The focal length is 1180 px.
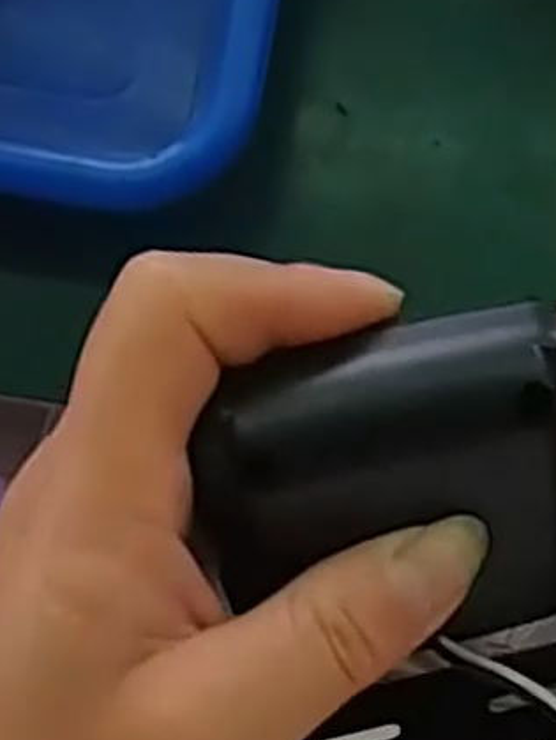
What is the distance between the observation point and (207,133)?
0.270 metres

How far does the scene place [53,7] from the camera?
11.92 inches

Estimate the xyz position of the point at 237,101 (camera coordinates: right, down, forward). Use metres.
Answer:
(-0.008, -0.060, 0.272)

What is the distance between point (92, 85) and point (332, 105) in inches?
2.29

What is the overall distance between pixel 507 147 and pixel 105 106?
0.098 metres

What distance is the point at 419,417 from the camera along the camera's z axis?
18.9cm

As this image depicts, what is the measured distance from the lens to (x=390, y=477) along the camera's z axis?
0.191 m

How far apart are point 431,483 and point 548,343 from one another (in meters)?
0.031

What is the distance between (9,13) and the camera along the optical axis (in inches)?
11.94

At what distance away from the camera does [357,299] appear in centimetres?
20.1

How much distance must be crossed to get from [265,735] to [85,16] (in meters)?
0.191

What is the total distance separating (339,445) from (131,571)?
0.038m

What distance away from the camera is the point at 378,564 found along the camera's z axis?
191 mm

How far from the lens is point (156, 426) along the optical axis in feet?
0.612

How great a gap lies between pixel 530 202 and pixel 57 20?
0.124m

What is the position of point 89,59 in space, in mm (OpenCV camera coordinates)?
(-45, -75, 300)

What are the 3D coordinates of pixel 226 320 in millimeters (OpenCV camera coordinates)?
(-8, -8, 190)

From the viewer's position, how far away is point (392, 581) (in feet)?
0.625
